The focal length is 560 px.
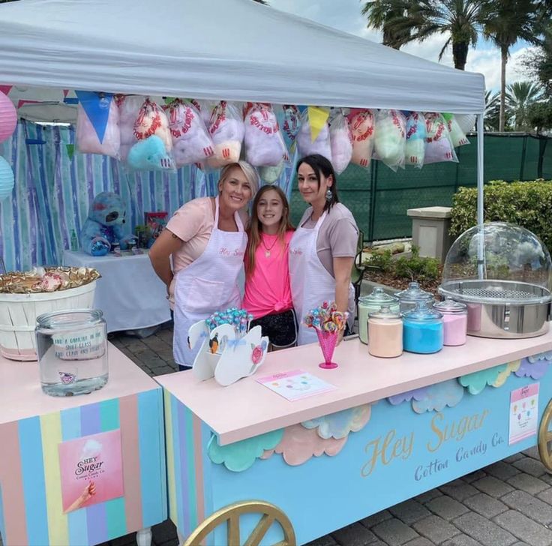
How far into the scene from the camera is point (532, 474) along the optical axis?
2605 mm

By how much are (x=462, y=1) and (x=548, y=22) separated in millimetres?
2827

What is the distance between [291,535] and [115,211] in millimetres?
3403

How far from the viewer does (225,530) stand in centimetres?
162

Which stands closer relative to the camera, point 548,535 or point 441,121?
point 548,535

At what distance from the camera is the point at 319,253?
2.36 meters

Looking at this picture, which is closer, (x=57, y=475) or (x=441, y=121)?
(x=57, y=475)

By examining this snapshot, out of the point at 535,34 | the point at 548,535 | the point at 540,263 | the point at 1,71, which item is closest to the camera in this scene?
the point at 1,71

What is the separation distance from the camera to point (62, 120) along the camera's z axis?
518 cm

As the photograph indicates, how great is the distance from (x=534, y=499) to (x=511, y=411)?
16.4 inches

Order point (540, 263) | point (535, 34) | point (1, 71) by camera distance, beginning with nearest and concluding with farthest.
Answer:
point (1, 71), point (540, 263), point (535, 34)

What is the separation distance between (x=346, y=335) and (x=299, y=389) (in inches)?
36.4

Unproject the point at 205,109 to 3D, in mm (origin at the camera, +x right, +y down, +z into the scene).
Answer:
(-272, -633, 2182)

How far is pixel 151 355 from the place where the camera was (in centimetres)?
419

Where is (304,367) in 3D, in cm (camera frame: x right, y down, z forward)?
(10, 34, 204)

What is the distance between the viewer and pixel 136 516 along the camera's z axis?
1794 millimetres

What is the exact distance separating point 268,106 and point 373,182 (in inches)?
236

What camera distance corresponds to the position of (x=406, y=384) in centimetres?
191

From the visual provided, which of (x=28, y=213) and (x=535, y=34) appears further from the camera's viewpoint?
(x=535, y=34)

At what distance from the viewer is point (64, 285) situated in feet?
6.47

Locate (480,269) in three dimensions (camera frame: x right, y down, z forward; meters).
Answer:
(1.02, -0.02, 2.80)

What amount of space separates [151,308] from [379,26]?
20076 millimetres

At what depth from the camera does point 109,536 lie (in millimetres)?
1747
